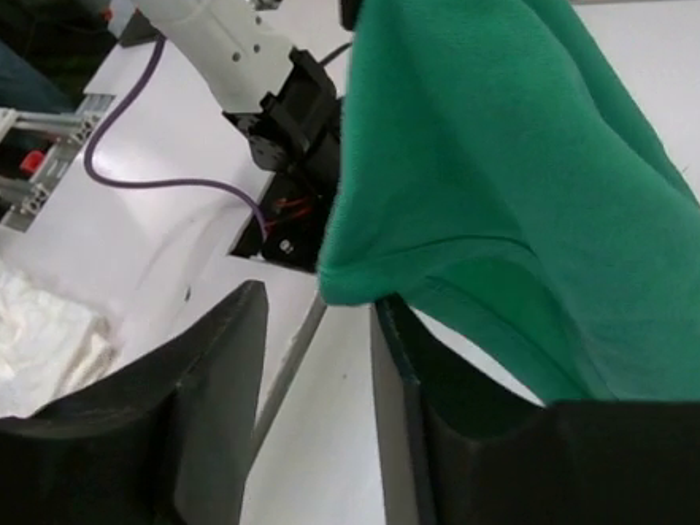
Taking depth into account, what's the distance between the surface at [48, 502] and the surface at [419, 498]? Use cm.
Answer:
About 3.7 cm.
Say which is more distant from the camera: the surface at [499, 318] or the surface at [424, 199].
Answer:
The surface at [499, 318].
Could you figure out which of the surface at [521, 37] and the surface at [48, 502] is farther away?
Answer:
The surface at [521, 37].
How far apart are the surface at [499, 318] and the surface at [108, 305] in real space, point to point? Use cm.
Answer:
About 61.1 cm.
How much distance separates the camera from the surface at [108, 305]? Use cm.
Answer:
About 68.7 cm.
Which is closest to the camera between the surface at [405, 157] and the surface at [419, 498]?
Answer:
The surface at [419, 498].
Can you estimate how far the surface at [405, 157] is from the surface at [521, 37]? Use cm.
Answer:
About 2.9 cm.
